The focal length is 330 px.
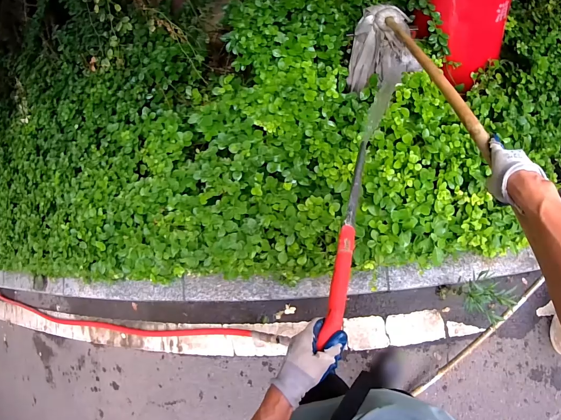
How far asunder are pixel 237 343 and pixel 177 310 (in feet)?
1.107

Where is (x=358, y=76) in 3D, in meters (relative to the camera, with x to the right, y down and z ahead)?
(0.265, -0.501, 1.120)

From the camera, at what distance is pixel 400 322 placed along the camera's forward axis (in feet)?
4.029

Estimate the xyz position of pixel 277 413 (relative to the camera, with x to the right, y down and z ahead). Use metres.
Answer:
(-0.024, 0.292, 0.412)

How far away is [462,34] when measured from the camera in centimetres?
99.9

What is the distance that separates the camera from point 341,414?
424mm

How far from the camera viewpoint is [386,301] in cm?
125.3

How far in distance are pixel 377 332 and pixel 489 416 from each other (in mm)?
637

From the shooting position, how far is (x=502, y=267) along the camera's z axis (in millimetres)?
1099

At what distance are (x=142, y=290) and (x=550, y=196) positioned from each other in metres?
1.564

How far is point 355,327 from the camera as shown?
1.262 metres

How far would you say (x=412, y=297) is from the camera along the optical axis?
1.227 metres

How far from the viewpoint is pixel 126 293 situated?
4.717ft

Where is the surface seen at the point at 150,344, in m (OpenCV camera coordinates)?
(-0.699, 0.647, 1.465)

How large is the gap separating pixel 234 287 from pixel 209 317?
0.789ft

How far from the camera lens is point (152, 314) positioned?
58.43 inches
